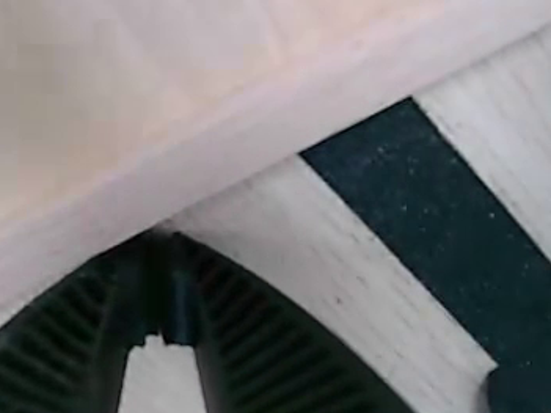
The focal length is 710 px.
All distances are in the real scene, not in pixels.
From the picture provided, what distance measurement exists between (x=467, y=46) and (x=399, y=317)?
0.05m

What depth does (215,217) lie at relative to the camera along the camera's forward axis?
118 millimetres

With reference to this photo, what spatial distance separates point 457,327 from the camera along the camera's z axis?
0.13 metres

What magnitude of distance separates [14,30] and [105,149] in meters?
0.02

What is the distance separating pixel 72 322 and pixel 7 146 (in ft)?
0.10

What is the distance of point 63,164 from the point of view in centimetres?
11.0

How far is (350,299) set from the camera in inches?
5.05

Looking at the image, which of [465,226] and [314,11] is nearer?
[314,11]

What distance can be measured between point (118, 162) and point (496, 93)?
0.194 feet

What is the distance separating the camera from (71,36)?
10.1cm

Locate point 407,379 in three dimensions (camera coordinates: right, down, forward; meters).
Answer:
(0.024, 0.032, 0.138)

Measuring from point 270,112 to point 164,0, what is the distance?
2.3 cm

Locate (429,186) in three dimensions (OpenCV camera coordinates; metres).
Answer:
(0.025, -0.003, 0.118)

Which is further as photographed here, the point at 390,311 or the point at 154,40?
the point at 390,311

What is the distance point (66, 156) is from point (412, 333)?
0.226 feet

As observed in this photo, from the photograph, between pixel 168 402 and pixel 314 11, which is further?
pixel 168 402

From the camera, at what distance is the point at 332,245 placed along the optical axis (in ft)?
0.40

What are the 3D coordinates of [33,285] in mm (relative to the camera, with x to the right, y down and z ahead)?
(-41, 13, 118)

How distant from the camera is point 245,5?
0.330 ft

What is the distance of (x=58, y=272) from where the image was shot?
117 mm

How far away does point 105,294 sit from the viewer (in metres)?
0.11
